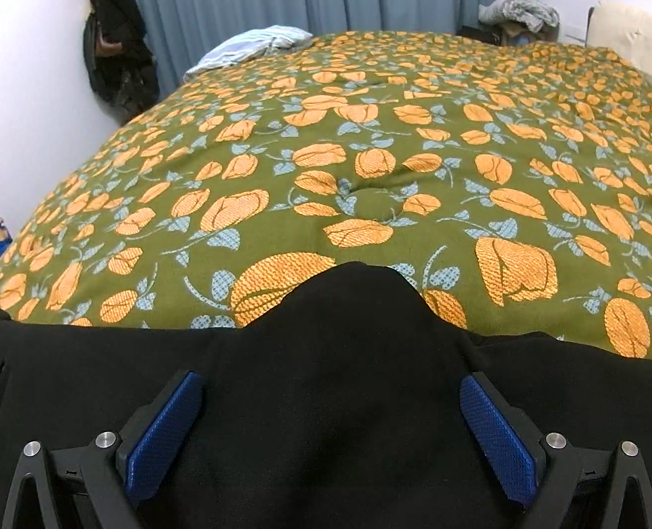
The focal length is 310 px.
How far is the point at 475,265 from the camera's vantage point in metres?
0.135

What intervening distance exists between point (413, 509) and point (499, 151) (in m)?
0.272

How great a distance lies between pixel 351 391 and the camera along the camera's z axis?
0.087m

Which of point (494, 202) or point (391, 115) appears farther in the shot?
point (391, 115)

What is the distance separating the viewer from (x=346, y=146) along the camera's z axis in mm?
247

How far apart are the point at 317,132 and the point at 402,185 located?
0.105 meters

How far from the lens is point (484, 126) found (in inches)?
10.26

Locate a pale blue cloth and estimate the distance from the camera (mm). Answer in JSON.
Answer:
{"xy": [254, 45], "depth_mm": 903}

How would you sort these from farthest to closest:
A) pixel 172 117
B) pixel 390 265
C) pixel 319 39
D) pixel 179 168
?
pixel 319 39 → pixel 172 117 → pixel 179 168 → pixel 390 265

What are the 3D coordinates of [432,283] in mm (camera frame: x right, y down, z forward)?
(48, 8, 133)

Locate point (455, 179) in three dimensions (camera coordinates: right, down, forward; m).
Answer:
(0.095, -0.064, 0.207)

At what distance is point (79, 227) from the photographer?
0.780 feet

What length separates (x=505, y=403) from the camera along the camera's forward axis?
74 mm

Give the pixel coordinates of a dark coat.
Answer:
[115, 43]

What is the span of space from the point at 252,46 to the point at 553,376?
123.7 centimetres

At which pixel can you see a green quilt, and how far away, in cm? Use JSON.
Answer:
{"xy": [364, 192], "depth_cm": 21.3}

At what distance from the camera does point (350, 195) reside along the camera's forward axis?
214 millimetres

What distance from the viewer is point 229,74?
0.750 meters

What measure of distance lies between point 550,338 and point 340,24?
2246 millimetres

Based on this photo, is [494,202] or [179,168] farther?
[179,168]
